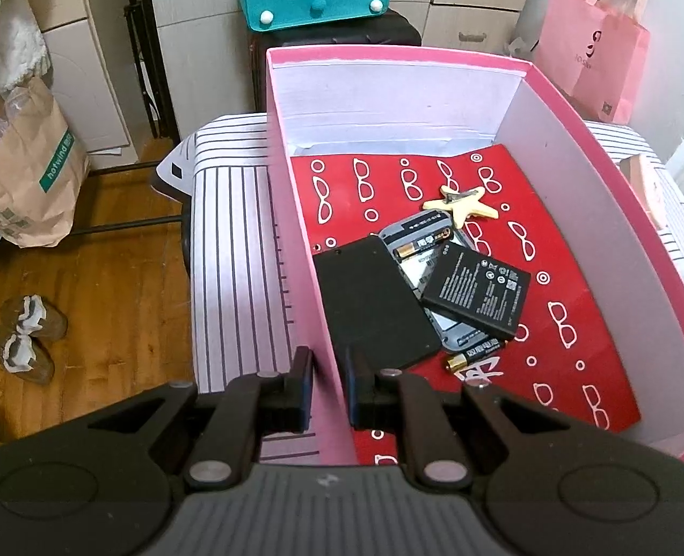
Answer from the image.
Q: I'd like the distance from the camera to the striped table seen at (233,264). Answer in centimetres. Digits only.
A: 26.2
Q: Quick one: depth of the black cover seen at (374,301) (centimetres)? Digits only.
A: 23.9
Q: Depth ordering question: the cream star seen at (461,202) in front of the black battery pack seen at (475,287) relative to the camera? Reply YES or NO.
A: NO
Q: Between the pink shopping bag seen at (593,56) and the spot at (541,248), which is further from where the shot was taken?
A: pink shopping bag seen at (593,56)
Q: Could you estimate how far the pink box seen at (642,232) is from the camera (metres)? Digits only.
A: 0.196
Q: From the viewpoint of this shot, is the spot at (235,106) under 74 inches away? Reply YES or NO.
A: YES
